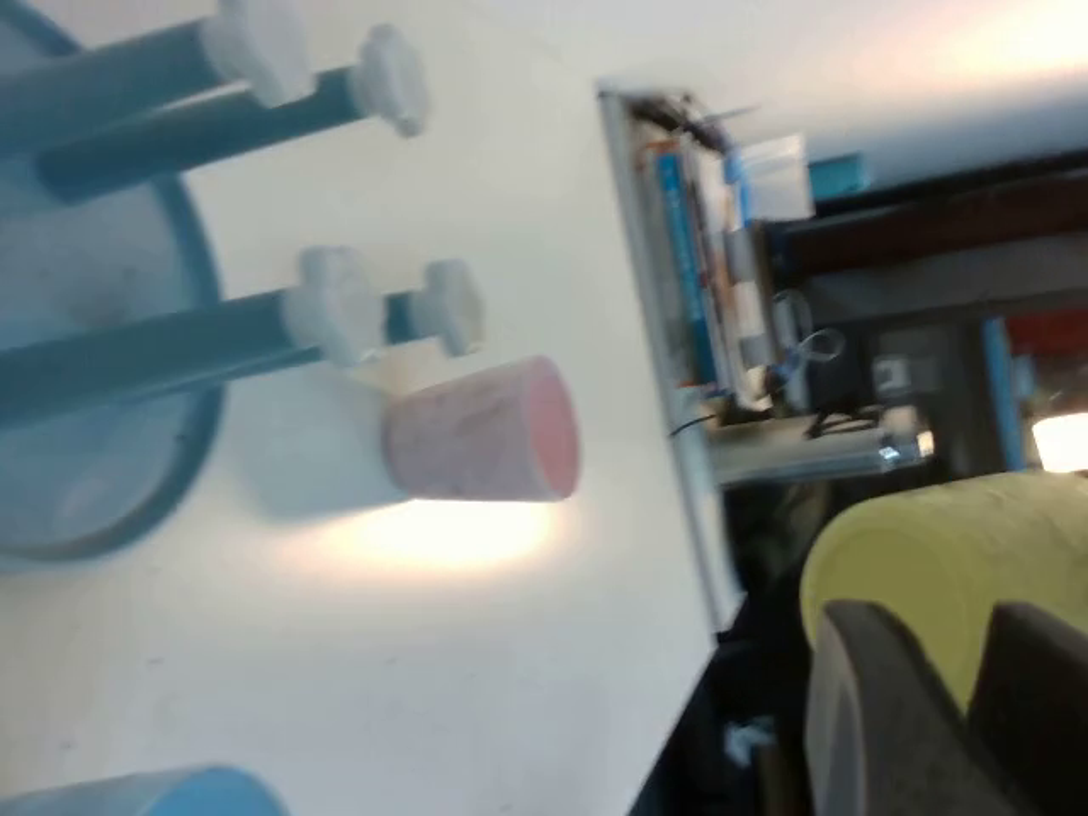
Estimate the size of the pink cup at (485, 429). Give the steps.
Actual size ≈ 10.6 cm
Opposite edges: (383, 429), (577, 429)
Apparent size = 577 - 383 = 194 px
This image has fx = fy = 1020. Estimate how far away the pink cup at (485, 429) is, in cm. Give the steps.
Distance = focal length * actual size / apparent size = 1020 * 10.6 / 194 = 55.7 cm
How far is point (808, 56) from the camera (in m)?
1.163
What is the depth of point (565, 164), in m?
1.019
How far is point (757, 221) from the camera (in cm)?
132.2
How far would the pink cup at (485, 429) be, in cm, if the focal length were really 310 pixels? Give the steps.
Distance = focal length * actual size / apparent size = 310 * 10.6 / 194 = 16.9 cm
